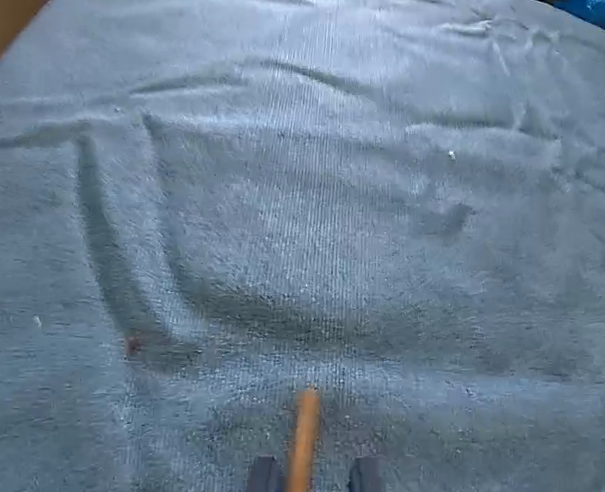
**Give the depth of pixel (352,389) relative to the camera. (Unit: cm)**
Depth: 13.3 cm.

**Estimate how far from the lens pixel (206,309) is. (Unit: cm)**
About 14.3 cm from the camera.

**For pixel (586,102) and pixel (224,316), whose distance to the camera is larger?**
Probably pixel (586,102).

